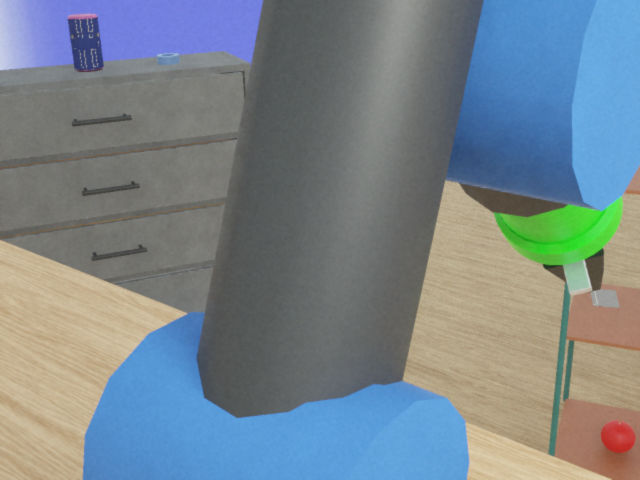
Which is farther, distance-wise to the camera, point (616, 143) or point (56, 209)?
point (56, 209)

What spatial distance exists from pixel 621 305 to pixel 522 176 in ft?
5.00

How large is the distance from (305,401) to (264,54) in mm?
120

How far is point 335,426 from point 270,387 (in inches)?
1.05

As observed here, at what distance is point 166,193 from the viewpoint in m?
1.87

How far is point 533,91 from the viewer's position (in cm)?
27.5

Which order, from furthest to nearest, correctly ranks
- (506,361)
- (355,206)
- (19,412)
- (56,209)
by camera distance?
(506,361) → (56,209) → (19,412) → (355,206)

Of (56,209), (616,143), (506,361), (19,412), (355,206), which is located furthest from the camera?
(506,361)

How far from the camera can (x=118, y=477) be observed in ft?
0.95

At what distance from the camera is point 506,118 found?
0.938 ft

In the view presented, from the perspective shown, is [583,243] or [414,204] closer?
[414,204]

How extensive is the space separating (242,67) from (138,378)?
161.9 centimetres

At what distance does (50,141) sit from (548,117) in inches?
63.33

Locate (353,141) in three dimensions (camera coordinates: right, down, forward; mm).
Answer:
(11, -32, 258)

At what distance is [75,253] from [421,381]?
3.009 feet

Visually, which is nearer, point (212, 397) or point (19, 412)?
point (212, 397)

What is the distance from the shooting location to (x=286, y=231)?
0.866 feet

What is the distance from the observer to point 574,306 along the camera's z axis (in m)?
1.71

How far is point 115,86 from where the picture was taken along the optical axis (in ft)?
5.71

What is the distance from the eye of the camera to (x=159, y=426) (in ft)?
0.93

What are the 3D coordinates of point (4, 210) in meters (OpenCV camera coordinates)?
(-0.693, -0.065, 1.740)

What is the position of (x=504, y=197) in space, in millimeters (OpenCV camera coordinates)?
(85, -20, 366)

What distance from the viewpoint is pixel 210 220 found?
6.349ft
